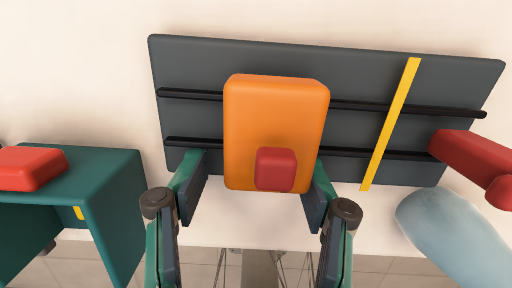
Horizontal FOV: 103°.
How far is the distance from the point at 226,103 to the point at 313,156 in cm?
4.9

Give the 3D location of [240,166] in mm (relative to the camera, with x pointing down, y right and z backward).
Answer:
(11, -8, -104)

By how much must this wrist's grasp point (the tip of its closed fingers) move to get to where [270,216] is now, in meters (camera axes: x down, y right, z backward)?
(0.046, 0.015, -0.056)

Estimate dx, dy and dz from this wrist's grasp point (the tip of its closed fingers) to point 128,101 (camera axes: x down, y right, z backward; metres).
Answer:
(-0.051, -0.086, -0.008)

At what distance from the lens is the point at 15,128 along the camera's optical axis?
0.15 m

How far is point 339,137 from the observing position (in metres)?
0.13

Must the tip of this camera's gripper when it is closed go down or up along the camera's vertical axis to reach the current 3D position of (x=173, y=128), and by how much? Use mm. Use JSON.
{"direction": "up", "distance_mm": 31}

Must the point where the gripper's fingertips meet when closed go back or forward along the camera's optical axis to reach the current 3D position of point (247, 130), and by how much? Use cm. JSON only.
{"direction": "back", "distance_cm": 4.0}

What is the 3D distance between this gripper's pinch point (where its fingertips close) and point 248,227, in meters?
0.09

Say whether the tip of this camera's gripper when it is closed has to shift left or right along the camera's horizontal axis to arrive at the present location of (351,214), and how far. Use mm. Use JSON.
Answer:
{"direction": "right", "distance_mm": 45}

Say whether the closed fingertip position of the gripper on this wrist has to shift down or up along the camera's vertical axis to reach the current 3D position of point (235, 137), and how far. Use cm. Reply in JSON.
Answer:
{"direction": "up", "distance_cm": 2.4}

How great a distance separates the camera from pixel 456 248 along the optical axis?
138 mm

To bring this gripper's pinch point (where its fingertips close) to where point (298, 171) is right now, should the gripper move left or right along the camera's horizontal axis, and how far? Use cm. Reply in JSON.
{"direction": "right", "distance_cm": 2.4}

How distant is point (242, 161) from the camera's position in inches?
4.05

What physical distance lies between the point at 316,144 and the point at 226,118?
44mm

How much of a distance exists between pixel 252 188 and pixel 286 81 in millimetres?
57

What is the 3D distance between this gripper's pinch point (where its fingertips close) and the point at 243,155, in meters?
0.04

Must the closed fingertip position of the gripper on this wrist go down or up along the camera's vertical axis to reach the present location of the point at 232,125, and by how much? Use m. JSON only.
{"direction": "up", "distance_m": 0.030}

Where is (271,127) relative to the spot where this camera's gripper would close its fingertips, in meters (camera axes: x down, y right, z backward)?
(-0.029, 0.009, 0.040)

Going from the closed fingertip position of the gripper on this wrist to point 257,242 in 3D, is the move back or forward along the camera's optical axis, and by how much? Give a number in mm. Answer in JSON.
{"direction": "forward", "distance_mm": 73}
